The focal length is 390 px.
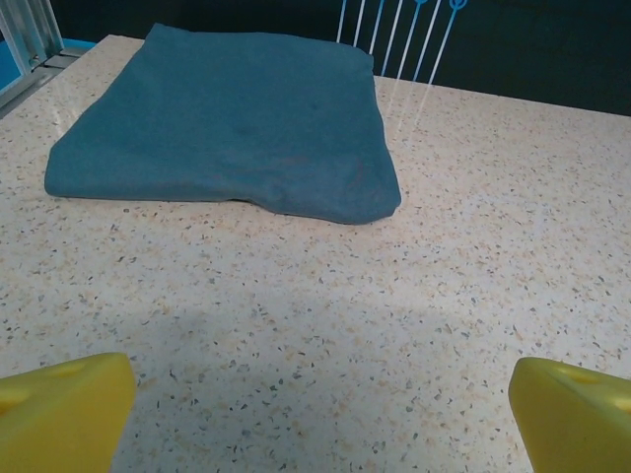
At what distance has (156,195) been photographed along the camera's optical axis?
23.6cm

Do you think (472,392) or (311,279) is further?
(311,279)

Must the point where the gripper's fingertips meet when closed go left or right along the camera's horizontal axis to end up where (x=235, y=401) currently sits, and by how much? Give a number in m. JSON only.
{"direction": "left", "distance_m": 0.036}

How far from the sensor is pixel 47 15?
1.311ft

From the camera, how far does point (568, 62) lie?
1.343ft

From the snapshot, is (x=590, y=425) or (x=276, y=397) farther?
(x=276, y=397)

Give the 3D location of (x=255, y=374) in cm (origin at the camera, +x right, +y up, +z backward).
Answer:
(-2.7, -6.4, -17.5)

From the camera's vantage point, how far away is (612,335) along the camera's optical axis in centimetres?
21.7

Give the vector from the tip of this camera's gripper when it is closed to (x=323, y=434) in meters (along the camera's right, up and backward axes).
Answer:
(0.002, -0.049, -0.068)

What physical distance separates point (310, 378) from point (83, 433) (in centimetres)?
11.4

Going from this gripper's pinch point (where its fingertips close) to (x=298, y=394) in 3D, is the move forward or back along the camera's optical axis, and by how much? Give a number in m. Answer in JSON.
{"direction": "forward", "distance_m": 0.079}

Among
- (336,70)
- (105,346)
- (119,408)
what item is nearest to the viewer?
(119,408)

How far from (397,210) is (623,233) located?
0.18 m

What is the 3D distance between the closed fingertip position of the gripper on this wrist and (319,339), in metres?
0.10

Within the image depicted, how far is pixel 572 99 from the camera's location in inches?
17.18

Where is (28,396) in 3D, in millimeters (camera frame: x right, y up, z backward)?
(-53, -30, -70)

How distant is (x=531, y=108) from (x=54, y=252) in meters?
0.46

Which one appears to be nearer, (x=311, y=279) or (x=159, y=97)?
(x=311, y=279)

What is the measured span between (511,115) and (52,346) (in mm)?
436

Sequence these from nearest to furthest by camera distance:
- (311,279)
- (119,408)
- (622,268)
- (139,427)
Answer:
(119,408) → (139,427) → (311,279) → (622,268)

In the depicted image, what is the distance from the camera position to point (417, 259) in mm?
239

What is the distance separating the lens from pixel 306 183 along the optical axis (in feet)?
0.79

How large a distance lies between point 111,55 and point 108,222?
9.56 inches

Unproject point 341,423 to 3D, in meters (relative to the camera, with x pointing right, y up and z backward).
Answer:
(0.011, -0.081, -0.165)

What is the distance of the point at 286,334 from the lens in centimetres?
19.2

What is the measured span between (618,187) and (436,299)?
0.24m

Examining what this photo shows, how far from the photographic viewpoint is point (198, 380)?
17.0 cm
